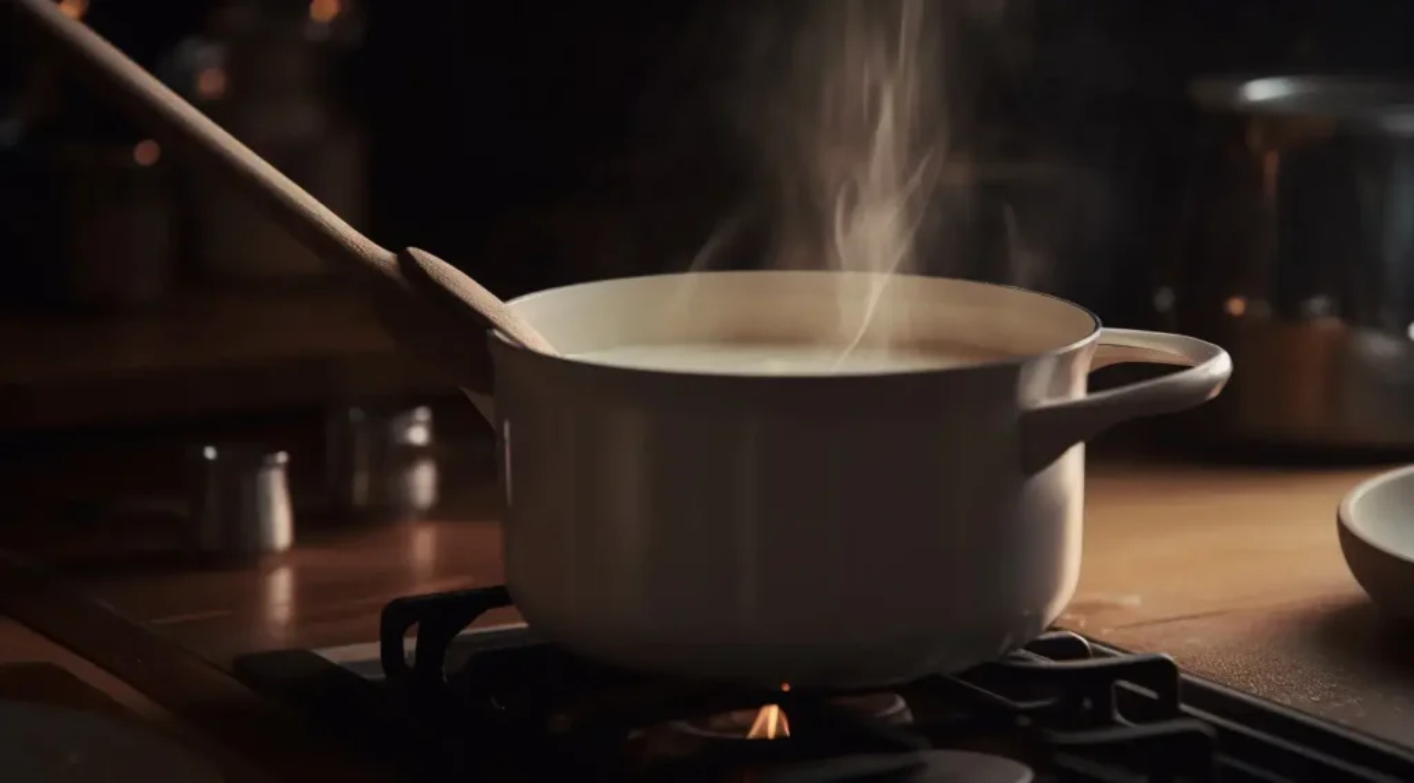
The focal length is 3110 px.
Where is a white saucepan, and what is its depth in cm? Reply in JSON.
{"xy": [809, 470], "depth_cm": 97.3}
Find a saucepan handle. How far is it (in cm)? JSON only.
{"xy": [1126, 401], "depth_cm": 100.1}
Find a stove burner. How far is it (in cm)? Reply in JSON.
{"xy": [749, 718], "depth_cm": 109.7}
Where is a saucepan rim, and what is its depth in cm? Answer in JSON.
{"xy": [808, 376], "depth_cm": 96.5}
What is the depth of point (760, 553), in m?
0.98
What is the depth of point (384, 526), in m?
1.41
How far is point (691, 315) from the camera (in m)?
1.16
